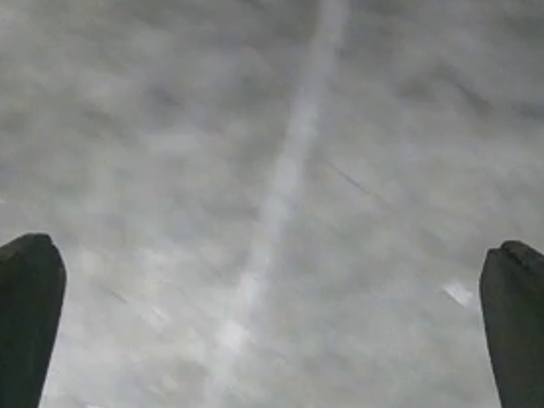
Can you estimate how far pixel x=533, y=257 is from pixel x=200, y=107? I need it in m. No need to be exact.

0.09

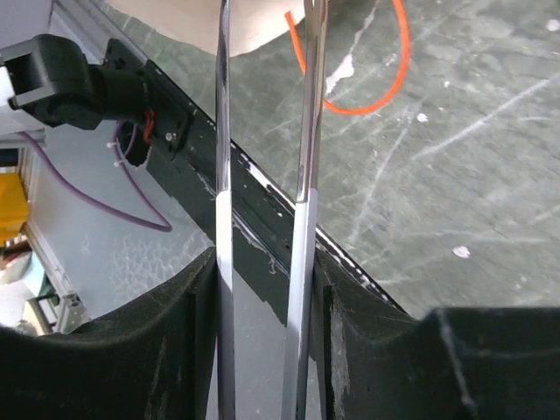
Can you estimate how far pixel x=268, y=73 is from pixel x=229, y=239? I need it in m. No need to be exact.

0.29

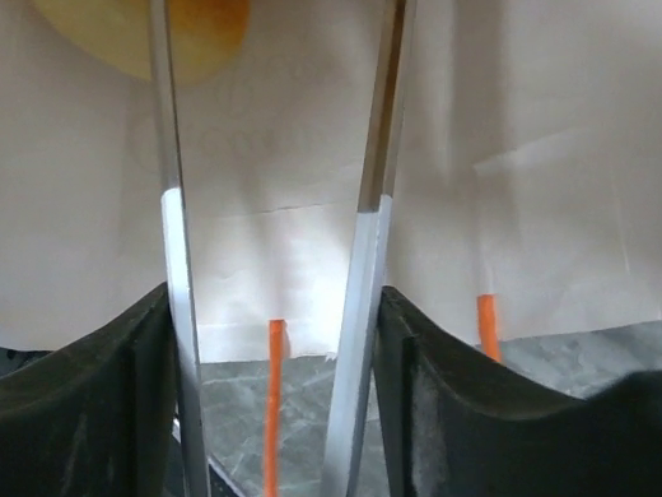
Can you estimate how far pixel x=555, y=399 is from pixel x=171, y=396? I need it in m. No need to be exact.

0.09

